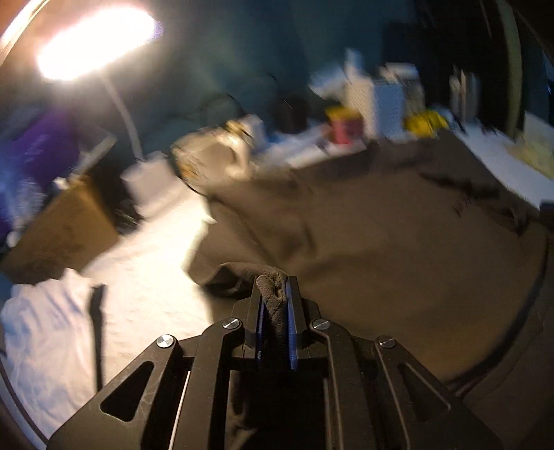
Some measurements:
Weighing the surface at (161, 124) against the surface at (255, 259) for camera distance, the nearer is the surface at (255, 259).
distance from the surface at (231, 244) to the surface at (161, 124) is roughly 28.6 cm
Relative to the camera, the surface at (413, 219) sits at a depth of 19.3 cm.
